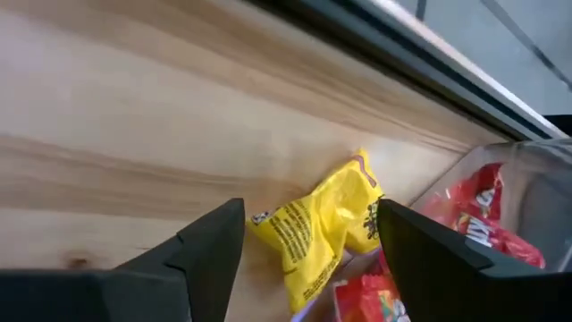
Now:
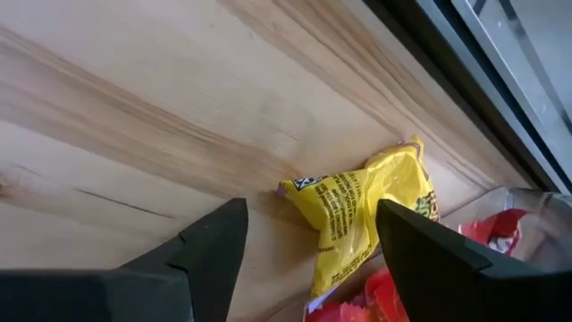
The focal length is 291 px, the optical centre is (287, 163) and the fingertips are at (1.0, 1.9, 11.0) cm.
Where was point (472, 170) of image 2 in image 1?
[446, 141]
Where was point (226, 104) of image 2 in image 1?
[228, 152]
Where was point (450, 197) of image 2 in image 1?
[431, 168]
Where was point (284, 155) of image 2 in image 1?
[281, 176]
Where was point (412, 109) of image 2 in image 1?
[380, 109]
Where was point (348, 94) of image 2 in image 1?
[322, 114]
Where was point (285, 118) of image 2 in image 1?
[275, 148]
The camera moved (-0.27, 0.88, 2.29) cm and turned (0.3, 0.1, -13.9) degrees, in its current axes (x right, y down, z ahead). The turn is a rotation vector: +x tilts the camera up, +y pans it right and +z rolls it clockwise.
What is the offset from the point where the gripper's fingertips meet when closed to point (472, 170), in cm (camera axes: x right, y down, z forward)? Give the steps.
Match in image 1: (446, 141)
Lens distortion: small
Without the rotation = (446, 141) rotated by (-0.3, -0.1, 13.9) degrees = (446, 181)
Shift in x = 446 − 472 = -26 px
Pixels from centre = 446 − 287 = 159 px
Depth = (focal length × move right − pixels from centre × move ahead) ÷ shift = (291 × (-0.27) − 159 × 2.29) ÷ (-26) = (-78.57 − 364.11) ÷ (-26) = -442.68 ÷ (-26) = 17.0 cm
Right of the camera = (x − centre x) × depth ÷ focal length = (472 − 287) × 17.0 ÷ 291 = 10.8 cm
Down from the camera = (y − centre y) × depth ÷ focal length = (170 − 163) × 17.0 ÷ 291 = 0.4 cm
Offset = (right, down, depth) − fingertips = (10.8, 0.4, 17.0) − (1.0, 1.9, 11.0) = (9.8, -1.5, 6.0) cm
Between the fingers? no
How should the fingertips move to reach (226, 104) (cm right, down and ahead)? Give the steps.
Match in image 1: (228, 152)
Lens distortion: small
Without the rotation = (228, 152) rotated by (-0.3, -0.1, 13.9) degrees = (232, 140)
Shift in y = 140 − 104 = 36 px
Pixels from centre = 140 − 163 = -23 px
Depth = (focal length × move down − pixels from centre × move ahead) ÷ shift = (291 × 0.88 − (-23) × 2.29) ÷ 36 = (256.08 − (-52.67)) ÷ 36 = 308.75 ÷ 36 = 8.6 cm
Right of the camera = (x − centre x) × depth ÷ focal length = (226 − 287) × 8.6 ÷ 291 = -1.8 cm
Down from the camera = (y − centre y) × depth ÷ focal length = (104 − 163) × 8.6 ÷ 291 = -1.7 cm
Offset = (right, down, depth) − fingertips = (-1.8, -1.7, 8.6) − (1.0, 1.9, 11.0) = (-2.8, -3.6, -2.4) cm
Between the fingers? no
